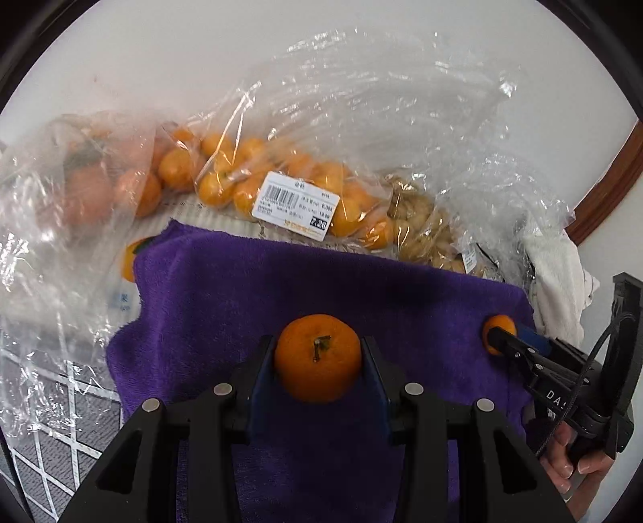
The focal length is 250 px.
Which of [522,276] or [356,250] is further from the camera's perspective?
[522,276]

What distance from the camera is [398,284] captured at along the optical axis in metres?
0.161

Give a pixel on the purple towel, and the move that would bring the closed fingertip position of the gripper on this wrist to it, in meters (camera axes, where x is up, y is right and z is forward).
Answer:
(249,290), offset (0.029, -0.036, -0.003)

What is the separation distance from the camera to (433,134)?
0.639ft

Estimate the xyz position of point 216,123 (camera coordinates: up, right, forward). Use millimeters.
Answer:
(123, -80, 155)

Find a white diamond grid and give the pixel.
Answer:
(60, 435)

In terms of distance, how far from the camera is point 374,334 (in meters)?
0.160

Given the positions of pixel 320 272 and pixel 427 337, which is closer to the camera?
pixel 320 272

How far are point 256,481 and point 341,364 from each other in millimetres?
78

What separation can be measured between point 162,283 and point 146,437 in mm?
80

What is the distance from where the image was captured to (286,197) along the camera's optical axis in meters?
0.170

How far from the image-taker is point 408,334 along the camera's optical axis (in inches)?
6.70

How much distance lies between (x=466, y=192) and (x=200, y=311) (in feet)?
0.859

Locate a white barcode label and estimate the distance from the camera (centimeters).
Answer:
[296, 205], 17.1 centimeters

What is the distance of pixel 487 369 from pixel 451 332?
6.0cm

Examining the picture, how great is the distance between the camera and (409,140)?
7.74 inches

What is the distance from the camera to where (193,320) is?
0.103 m

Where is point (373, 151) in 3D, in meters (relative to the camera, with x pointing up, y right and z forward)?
(0.116, 0.051, 0.199)

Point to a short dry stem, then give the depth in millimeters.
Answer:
(321,343), 101 millimeters

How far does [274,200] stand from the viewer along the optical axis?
0.554 ft

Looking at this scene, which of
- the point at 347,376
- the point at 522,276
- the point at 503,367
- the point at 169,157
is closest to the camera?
the point at 347,376
